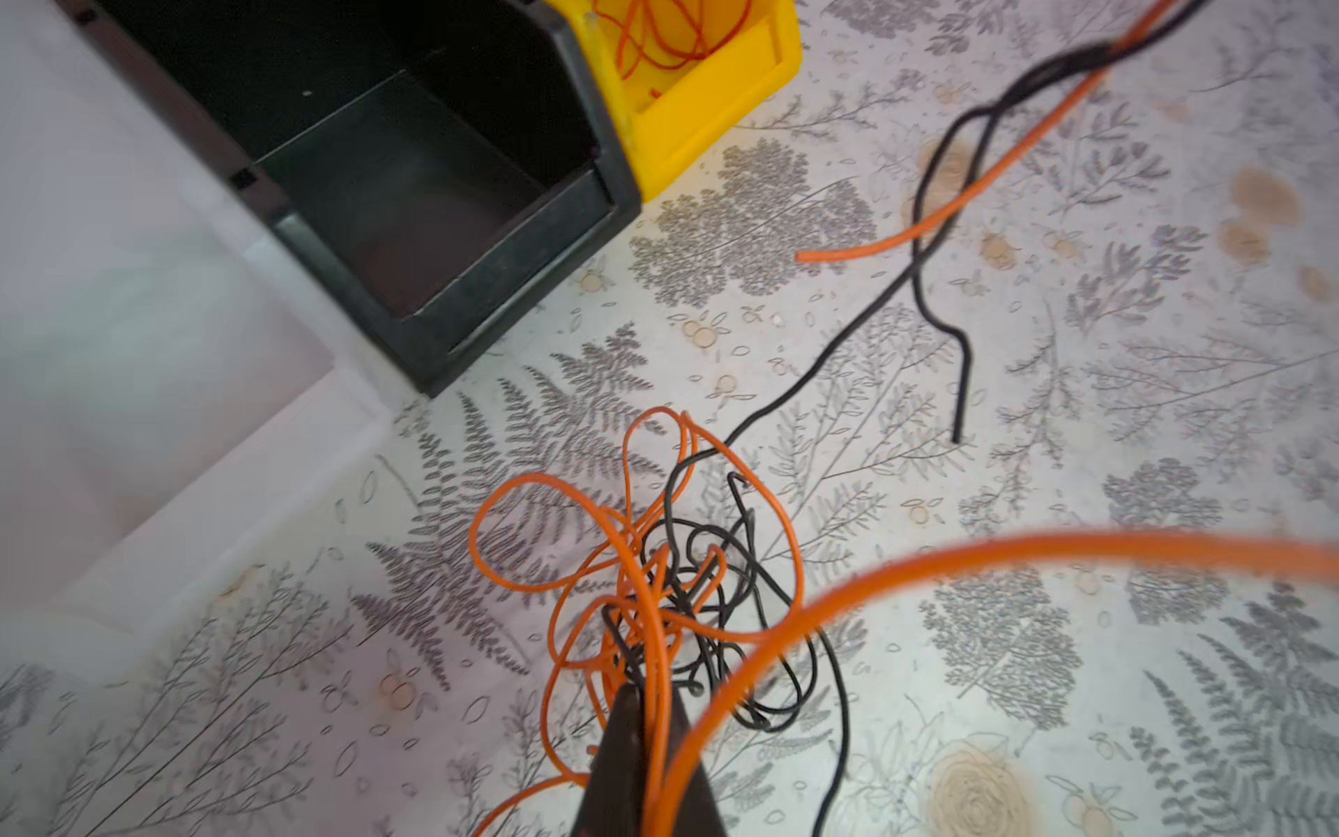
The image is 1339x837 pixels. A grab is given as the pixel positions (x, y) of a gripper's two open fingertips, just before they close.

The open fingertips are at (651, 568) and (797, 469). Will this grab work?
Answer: No

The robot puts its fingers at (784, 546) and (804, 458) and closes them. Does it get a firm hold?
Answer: No

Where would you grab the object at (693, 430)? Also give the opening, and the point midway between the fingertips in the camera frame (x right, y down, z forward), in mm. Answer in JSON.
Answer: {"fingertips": [[725, 520], [753, 435]], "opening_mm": 37, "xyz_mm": [37, 15, 196]}

